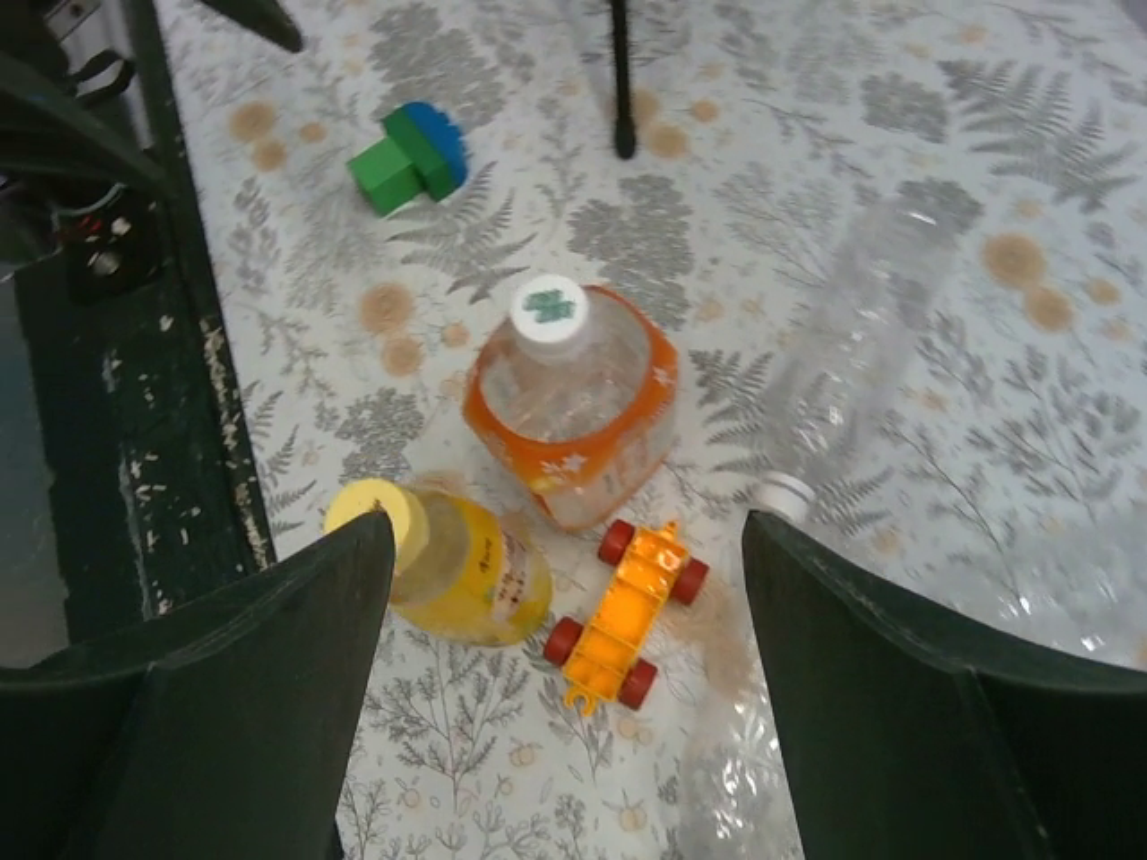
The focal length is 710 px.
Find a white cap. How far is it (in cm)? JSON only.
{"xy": [785, 497], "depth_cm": 38.7}
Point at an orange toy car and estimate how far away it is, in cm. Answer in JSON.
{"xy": [599, 654], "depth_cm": 39.5}
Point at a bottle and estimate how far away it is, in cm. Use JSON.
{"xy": [472, 583], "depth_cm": 27.4}
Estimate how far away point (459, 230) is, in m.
0.512
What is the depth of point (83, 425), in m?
0.492
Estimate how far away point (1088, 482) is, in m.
0.417
